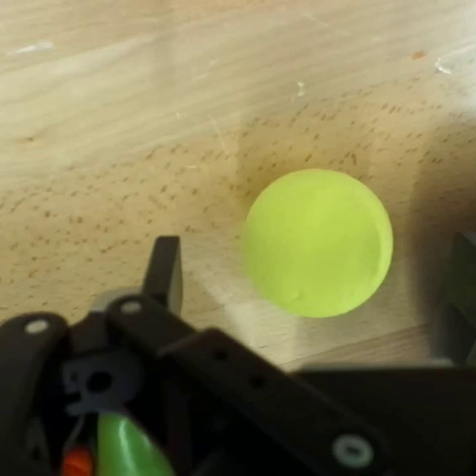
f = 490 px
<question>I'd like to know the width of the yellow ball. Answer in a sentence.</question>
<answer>It's about 57 millimeters across.</answer>
